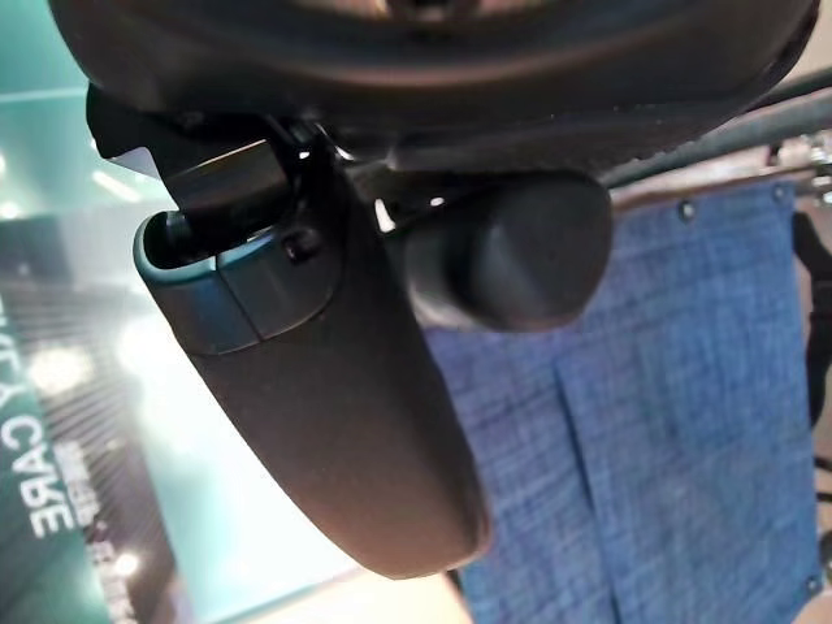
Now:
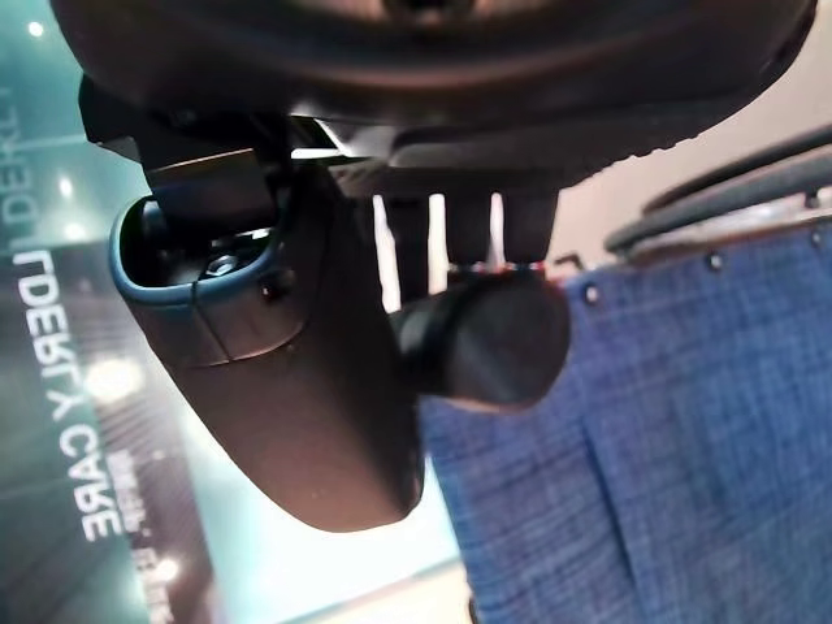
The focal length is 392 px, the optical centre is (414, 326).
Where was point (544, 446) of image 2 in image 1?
[518, 388]
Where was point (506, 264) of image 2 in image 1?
hidden
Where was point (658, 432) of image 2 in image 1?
[623, 374]
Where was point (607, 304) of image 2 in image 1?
hidden
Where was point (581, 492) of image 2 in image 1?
[550, 430]
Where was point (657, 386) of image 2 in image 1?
[624, 331]
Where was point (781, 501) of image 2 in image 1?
[726, 438]
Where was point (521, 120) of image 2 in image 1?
on the gripper
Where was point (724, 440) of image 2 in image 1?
[681, 382]
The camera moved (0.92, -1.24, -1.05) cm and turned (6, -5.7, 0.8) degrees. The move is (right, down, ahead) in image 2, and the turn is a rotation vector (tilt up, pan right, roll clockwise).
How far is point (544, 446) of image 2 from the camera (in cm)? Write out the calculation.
In image 1: (518, 388)
Lens distortion: small
Without the rotation = (518, 388) rotated by (-6, 5.7, -0.8) degrees = (565, 432)
Disparity in x = 565 - 544 = 21 px
Pixels from centre = 565 - 414 = 151 px
Depth = (focal length * move right - pixels from centre * move ahead) / disparity = (392 * 0.92 - 151 * (-1.05)) / 21 = (360.64 - (-158.55)) / 21 = 519.19 / 21 = 24.7 cm
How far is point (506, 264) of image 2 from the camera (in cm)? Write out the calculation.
In image 1: hidden, so can't triangulate
Estimated depth: about 13.9 cm
